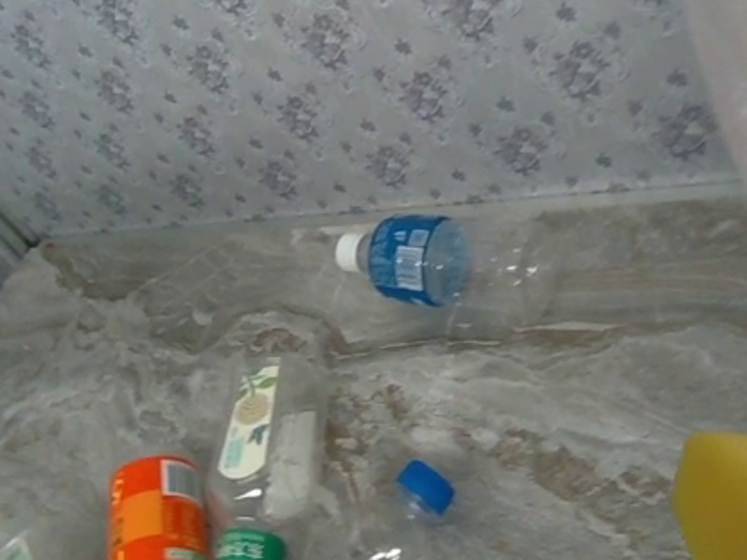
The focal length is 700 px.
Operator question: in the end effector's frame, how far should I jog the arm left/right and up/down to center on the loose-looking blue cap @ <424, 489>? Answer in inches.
right: 2.1 inches / down: 8.8 inches
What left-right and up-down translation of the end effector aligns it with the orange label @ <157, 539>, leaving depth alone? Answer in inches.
left: 3.9 inches / down: 11.0 inches
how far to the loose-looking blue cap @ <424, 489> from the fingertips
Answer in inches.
12.0 inches
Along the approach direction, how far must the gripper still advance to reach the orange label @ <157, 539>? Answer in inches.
8.6 inches
